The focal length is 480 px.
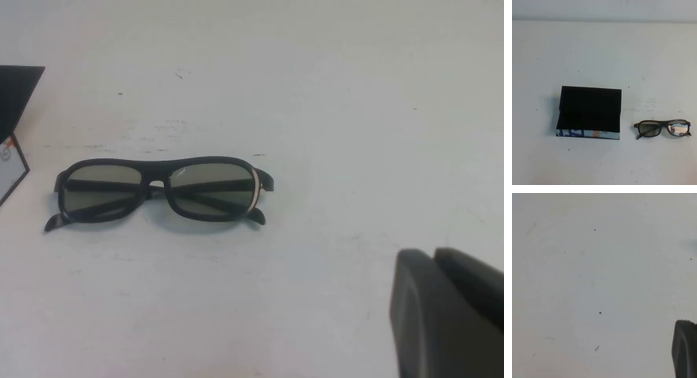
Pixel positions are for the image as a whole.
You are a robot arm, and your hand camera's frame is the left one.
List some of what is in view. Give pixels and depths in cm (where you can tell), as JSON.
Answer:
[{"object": "glasses", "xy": [162, 189]}, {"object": "case", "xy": [12, 118], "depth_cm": 34.8}]

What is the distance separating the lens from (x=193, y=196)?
12.84 inches

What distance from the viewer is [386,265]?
286 millimetres

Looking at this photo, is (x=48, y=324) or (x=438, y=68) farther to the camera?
(x=438, y=68)

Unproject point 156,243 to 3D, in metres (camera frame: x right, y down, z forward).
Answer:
(-0.061, 0.028, 0.311)

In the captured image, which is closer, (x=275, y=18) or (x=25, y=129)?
(x=25, y=129)

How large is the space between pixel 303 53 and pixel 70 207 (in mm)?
294

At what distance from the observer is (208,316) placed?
0.875 feet

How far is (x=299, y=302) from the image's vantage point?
0.885 ft

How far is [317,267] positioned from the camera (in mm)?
288

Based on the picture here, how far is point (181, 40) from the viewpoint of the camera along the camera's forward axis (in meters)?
0.543

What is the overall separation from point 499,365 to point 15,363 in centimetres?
25.3

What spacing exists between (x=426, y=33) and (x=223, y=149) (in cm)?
28.5

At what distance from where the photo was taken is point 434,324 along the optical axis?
0.253ft

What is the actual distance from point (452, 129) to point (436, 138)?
0.065 feet

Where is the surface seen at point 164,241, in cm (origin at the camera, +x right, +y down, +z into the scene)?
(-5.6, 2.7, 31.1)

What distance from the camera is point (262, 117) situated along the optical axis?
0.415 meters
